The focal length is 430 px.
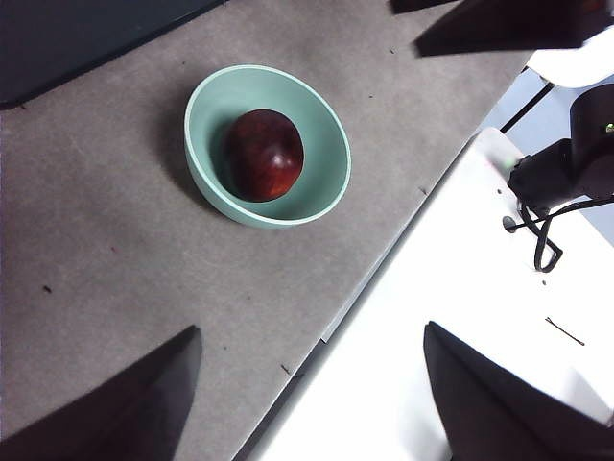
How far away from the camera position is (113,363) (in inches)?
10.34

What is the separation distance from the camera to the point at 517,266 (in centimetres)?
45.2

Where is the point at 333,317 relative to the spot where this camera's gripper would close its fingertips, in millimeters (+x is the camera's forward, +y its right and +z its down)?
(215, 14, 37)

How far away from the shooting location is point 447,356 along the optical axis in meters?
0.102

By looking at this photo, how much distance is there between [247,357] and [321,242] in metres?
0.109

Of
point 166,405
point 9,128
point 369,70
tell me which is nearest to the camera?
point 166,405

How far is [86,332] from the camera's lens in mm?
261

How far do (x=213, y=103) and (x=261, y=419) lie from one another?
221 mm

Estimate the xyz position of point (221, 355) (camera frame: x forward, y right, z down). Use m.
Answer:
(0.292, -0.062, 0.083)

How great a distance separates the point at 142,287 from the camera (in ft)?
0.929

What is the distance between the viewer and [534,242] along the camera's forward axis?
1.563ft

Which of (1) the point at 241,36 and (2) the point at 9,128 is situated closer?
(2) the point at 9,128

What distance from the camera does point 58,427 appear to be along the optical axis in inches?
2.93

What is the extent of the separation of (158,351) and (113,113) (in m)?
0.257

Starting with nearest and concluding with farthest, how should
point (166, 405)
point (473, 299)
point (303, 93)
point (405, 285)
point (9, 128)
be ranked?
point (166, 405)
point (9, 128)
point (303, 93)
point (405, 285)
point (473, 299)

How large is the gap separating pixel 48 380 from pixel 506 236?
1.367 feet

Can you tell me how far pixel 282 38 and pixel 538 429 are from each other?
400 millimetres

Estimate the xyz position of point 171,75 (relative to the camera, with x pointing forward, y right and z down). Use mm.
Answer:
(342, -112, -122)

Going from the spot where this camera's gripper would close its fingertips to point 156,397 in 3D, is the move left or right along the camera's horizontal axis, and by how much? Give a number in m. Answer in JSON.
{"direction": "left", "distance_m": 0.035}

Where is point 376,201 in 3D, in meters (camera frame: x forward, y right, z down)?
(0.394, 0.056, -0.027)

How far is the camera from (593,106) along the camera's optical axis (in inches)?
15.23

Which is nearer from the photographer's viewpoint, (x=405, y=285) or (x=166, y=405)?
(x=166, y=405)

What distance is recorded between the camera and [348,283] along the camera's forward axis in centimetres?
35.4

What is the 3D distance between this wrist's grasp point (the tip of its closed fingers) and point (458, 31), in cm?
14.8

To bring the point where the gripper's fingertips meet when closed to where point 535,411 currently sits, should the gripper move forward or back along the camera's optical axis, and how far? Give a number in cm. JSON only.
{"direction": "back", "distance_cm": 4.6}

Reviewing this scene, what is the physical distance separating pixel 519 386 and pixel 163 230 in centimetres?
26.1

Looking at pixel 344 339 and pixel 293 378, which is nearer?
pixel 293 378
